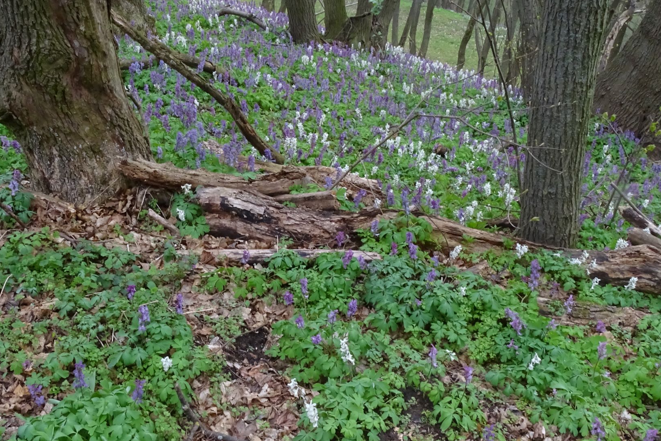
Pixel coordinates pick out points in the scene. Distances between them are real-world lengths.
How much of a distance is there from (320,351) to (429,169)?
14.0 ft

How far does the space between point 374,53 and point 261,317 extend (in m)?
10.6

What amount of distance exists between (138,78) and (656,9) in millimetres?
8852

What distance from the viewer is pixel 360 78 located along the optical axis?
36.2ft

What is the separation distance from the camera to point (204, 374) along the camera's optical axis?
3.88 m

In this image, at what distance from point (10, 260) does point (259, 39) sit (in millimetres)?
8935

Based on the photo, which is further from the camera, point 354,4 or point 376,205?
point 354,4

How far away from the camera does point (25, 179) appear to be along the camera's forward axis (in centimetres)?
535

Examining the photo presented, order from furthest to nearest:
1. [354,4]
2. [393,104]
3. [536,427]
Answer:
1. [354,4]
2. [393,104]
3. [536,427]

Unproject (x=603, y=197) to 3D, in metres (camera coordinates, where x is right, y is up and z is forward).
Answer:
(3.73, 0.30, 7.66)

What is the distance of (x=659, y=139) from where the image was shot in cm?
1000

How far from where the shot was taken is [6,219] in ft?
15.5

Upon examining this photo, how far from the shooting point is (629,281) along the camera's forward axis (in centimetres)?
526

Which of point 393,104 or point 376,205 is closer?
point 376,205

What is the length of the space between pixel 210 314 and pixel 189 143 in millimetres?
2890

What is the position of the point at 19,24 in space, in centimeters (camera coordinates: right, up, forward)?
(-277, 174, 448)

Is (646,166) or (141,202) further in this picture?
(646,166)

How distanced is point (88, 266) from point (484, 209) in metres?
4.74

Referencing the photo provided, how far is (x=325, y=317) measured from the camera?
14.2 feet

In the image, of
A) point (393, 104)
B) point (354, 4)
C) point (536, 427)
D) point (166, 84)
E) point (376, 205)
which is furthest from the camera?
point (354, 4)

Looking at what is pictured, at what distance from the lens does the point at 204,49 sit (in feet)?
32.4

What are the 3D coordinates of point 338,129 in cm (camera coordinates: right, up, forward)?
(10, 143, 845)

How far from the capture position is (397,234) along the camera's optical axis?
5.23m
